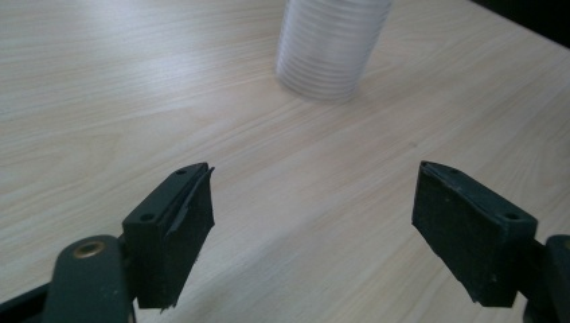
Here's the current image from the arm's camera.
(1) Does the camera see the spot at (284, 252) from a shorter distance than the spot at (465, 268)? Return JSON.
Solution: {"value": false}
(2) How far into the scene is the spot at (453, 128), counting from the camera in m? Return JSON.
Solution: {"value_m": 0.240}
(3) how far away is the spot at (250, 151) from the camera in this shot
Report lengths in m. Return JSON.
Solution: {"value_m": 0.185}
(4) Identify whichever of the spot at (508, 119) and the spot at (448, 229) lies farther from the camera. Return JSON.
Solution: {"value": "spot at (508, 119)"}
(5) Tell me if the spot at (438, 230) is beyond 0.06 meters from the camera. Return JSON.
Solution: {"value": true}
